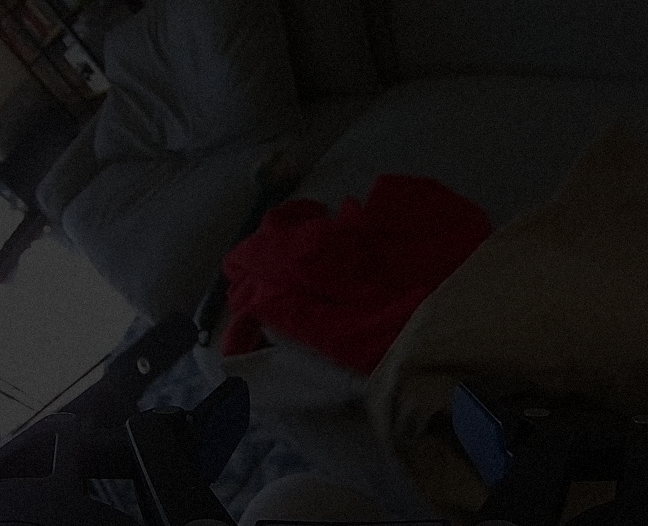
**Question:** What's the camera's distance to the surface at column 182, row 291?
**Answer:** ~83.5 centimetres

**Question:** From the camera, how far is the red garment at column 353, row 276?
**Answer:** ~46.3 centimetres

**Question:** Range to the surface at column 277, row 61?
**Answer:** ~90.4 centimetres

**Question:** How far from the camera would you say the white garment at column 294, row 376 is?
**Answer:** ~44.6 centimetres

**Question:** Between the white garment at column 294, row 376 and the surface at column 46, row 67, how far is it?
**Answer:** ~285.2 centimetres

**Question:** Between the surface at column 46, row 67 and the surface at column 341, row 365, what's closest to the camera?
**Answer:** The surface at column 341, row 365

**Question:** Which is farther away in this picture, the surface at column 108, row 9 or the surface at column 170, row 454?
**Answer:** The surface at column 108, row 9

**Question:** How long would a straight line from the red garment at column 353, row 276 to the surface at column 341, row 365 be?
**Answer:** ~9.3 centimetres

